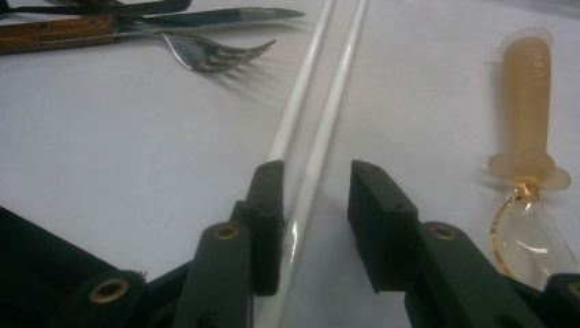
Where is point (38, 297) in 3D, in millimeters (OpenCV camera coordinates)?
(-82, 43, 96)

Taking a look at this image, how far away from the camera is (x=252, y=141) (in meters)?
0.13

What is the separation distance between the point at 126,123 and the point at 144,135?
0.01 m

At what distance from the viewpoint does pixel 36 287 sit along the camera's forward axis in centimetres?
10.1

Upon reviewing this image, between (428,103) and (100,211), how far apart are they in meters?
0.15

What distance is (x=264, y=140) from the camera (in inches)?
5.21

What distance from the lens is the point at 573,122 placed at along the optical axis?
0.435ft

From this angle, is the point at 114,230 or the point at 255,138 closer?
the point at 114,230

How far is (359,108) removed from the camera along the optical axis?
0.14 m

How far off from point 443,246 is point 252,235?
0.138ft

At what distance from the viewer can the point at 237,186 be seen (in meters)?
0.12

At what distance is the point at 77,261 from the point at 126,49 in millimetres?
118

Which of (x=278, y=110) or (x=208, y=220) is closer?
(x=208, y=220)

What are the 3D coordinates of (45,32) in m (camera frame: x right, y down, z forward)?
(-0.135, -0.073, 0.163)

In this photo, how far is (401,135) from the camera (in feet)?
0.43

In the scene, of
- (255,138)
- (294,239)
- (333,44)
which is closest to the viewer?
(294,239)

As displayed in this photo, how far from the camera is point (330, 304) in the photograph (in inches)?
3.82

